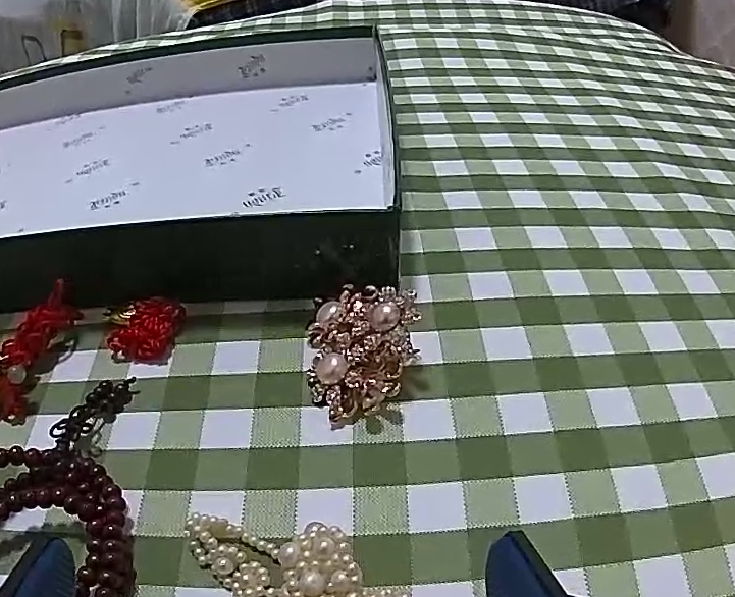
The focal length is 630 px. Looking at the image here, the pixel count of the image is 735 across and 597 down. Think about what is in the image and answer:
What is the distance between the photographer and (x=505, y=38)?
0.43 metres

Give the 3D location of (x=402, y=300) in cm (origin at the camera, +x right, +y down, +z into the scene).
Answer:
(1.0, 0.0, 18.4)

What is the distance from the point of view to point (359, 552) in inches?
5.73

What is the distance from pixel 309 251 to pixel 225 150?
5.15 inches

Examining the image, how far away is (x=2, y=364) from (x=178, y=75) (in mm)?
243

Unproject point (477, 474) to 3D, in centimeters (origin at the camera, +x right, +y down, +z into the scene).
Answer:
(3.0, 4.6, 16.2)

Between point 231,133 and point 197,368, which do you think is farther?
point 231,133

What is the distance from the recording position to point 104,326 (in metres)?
0.21

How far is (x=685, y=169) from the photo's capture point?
0.29 m

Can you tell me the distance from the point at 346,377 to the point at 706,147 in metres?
0.27

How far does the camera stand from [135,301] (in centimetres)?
21.1

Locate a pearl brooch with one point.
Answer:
[365,354]

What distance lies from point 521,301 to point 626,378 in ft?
0.15

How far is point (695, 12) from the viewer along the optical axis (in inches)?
56.18

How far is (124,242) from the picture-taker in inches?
7.83

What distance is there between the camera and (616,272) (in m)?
0.23

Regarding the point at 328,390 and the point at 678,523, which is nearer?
the point at 678,523

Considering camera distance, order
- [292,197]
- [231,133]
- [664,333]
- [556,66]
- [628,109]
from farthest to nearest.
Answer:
[556,66]
[628,109]
[231,133]
[292,197]
[664,333]

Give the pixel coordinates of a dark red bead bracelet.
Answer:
(106, 549)
